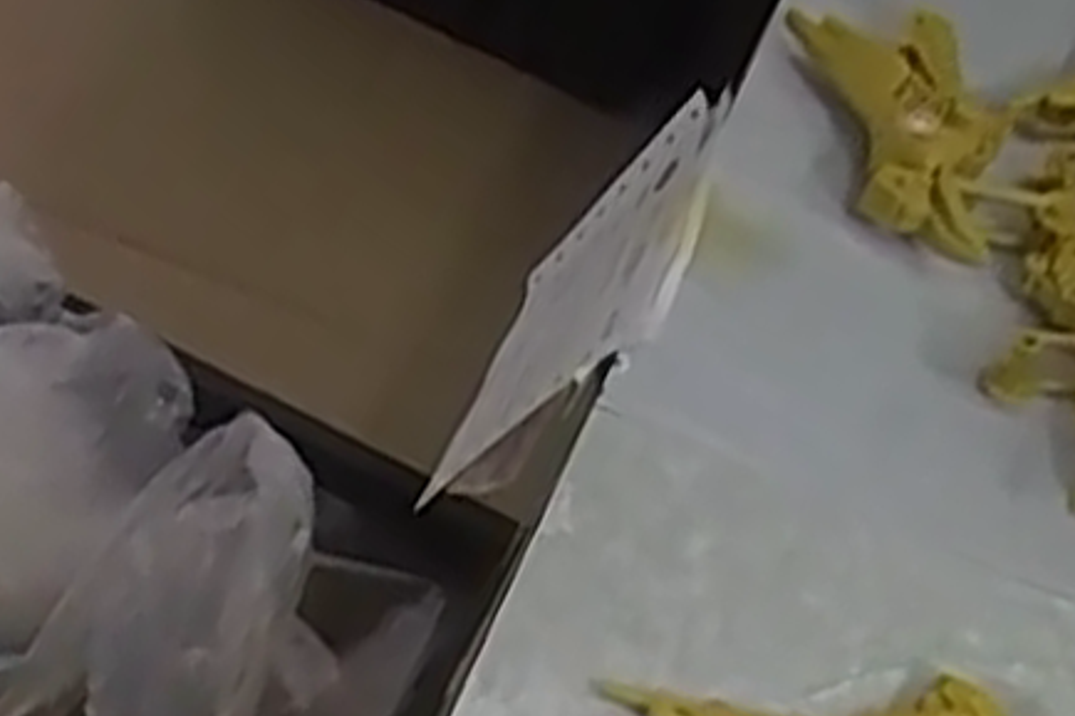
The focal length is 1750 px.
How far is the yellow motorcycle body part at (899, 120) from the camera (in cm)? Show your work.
Opposite edges: (792, 9), (981, 260)
Real span ≈ 9.4 cm
Span in pixels = √((981 − 792)² + (260 − 9)²) = 314 px
Distance from the camera = focal length × real span ÷ span in pixels = 1750 × 9.4 ÷ 314 = 52.4 cm
